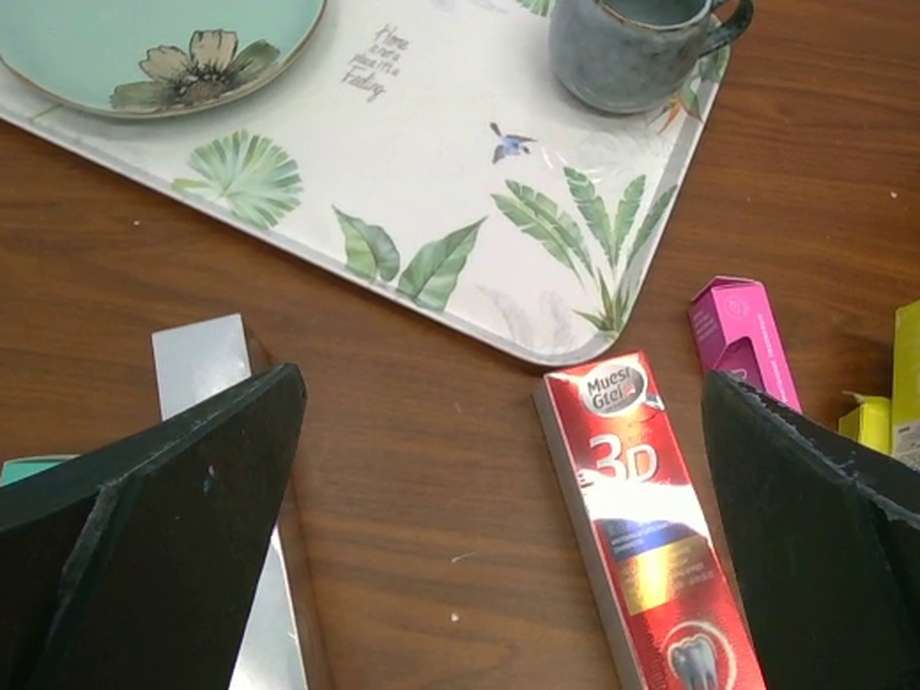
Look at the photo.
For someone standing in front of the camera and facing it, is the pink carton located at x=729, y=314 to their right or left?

left

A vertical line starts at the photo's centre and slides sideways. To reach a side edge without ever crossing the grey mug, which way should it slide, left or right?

left

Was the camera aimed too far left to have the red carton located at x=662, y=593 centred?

yes

